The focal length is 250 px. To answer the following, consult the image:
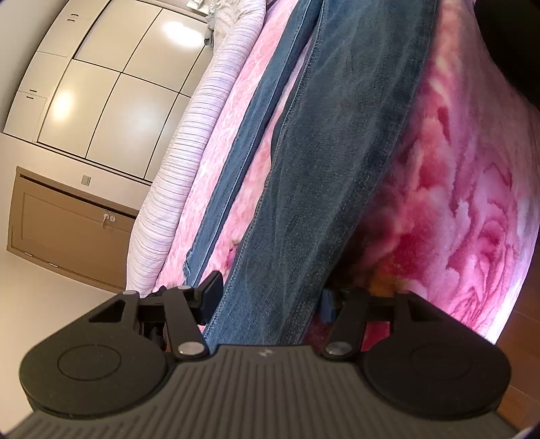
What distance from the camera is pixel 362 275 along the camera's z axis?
0.428ft

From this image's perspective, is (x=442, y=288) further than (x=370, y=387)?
Yes

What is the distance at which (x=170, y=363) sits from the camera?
0.06 m

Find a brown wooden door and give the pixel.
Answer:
(67, 229)

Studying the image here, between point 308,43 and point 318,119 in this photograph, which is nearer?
point 318,119

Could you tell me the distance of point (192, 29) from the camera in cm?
194.7

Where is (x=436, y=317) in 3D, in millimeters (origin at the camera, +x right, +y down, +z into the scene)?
(60, 36, 70)

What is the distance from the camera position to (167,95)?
6.997 ft

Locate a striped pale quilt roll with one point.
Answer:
(189,152)

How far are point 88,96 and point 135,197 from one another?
1.18 metres

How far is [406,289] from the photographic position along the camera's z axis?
113mm

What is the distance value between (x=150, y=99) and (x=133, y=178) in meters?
0.79

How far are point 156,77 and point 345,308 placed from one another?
103.56 inches

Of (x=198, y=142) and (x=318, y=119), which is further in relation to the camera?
(x=198, y=142)

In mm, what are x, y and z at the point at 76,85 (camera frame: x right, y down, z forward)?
(-1885, -1296, 1728)

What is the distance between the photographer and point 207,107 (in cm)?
85.0

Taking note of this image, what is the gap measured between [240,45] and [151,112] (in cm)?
167.0

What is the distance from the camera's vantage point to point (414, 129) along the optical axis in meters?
0.12

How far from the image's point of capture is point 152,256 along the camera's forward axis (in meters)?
0.95

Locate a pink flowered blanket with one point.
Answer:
(472,219)
